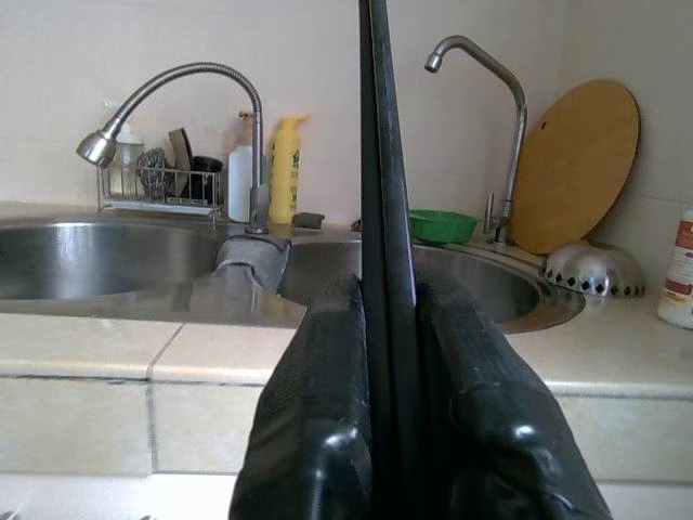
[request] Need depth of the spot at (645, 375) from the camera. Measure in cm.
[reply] Estimated at 32.8 cm.
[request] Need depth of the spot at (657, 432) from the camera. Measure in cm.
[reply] Estimated at 31.7 cm.
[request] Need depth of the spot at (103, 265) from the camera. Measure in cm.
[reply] Estimated at 72.4 cm.
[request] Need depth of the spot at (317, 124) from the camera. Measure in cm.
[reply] Estimated at 82.5 cm.
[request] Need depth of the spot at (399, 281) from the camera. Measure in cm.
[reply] Estimated at 8.2 cm.
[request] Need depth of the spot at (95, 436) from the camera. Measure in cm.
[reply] Estimated at 29.6 cm.
